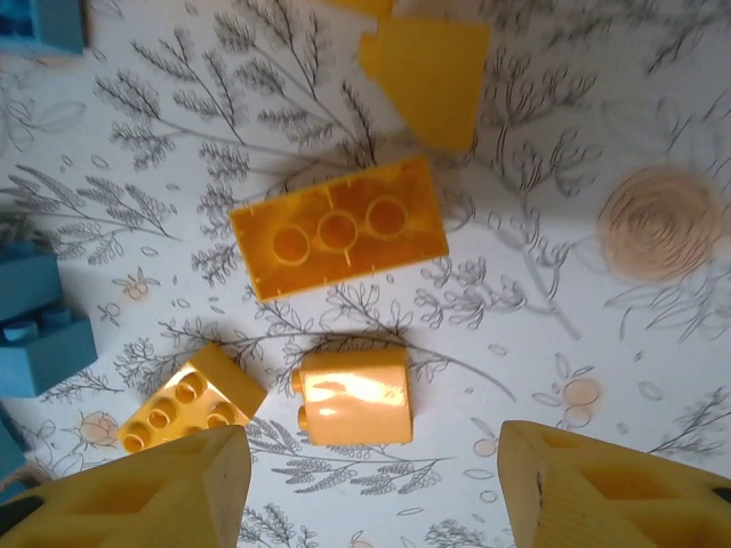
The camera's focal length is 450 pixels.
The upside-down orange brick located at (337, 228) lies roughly 7.0 cm from the fingertips.
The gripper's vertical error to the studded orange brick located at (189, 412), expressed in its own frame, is 4.4 cm down.
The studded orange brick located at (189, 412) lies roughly 9.9 cm from the fingertips.
